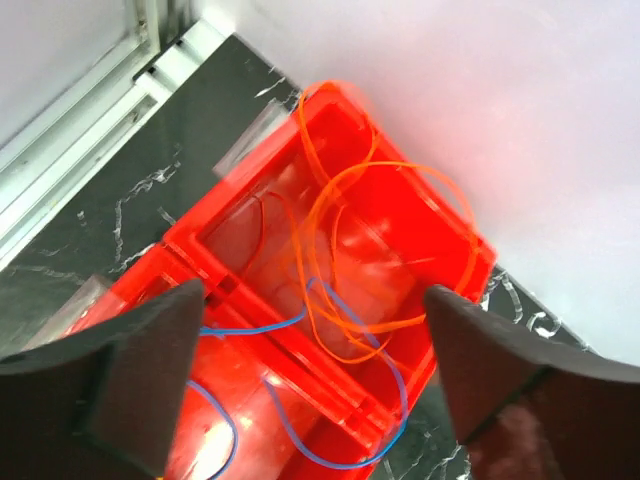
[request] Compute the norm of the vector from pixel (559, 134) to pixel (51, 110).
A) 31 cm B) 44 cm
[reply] A
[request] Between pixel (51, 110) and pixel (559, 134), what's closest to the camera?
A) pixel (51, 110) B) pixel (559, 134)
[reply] B
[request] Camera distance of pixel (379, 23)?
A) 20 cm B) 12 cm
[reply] A
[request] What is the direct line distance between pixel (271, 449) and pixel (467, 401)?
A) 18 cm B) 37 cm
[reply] A
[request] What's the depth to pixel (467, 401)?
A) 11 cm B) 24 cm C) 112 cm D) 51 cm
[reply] A
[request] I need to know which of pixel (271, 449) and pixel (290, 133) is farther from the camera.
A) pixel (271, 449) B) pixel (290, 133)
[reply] A
